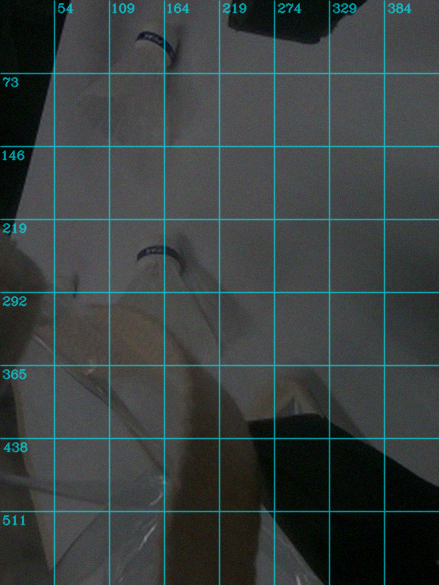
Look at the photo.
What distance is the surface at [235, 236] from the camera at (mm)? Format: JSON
{"value_mm": 205}

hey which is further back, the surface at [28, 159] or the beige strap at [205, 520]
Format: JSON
{"value": "surface at [28, 159]"}

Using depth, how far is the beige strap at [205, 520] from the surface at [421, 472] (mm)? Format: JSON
{"value_mm": 98}

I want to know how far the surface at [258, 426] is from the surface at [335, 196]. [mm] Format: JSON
{"value_mm": 108}

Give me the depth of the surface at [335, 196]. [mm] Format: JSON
{"value_mm": 159}

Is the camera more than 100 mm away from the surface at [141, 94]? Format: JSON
{"value": true}

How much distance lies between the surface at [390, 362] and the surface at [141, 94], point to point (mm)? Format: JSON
{"value_mm": 212}

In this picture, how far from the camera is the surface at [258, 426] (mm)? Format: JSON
{"value_mm": 84}

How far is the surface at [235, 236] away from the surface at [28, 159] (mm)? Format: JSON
{"value_mm": 533}

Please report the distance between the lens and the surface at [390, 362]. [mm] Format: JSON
{"value_mm": 138}

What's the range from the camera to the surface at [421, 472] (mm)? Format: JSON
{"value_mm": 127}

